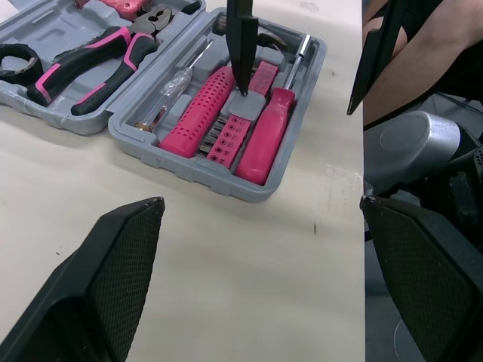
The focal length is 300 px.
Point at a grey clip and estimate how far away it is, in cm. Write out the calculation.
Location: (245, 105)
Opposite edges: (233, 99), (261, 110)
Span in the image = √((261 - 233)² + (110 - 99)²) = 30 px
Physical span ≈ 2.2 cm
Distance = focal length × physical span / span in the image = 300 × 2.2 / 30 = 22.0 cm
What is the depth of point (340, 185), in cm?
19.7
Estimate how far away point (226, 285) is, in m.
0.149
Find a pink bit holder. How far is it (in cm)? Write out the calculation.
Location: (226, 135)
Opposite edges: (220, 135), (241, 146)
Span in the image = √((241 - 220)² + (146 - 135)²) = 24 px
Physical span ≈ 1.6 cm
Distance = focal length × physical span / span in the image = 300 × 1.6 / 24 = 20.0 cm
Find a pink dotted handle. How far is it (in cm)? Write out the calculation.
Location: (197, 113)
Opposite edges: (190, 103), (214, 121)
Span in the image = √((214 - 190)² + (121 - 103)²) = 30 px
Physical span ≈ 2.1 cm
Distance = focal length × physical span / span in the image = 300 × 2.1 / 30 = 21.0 cm
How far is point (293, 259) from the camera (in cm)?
16.2
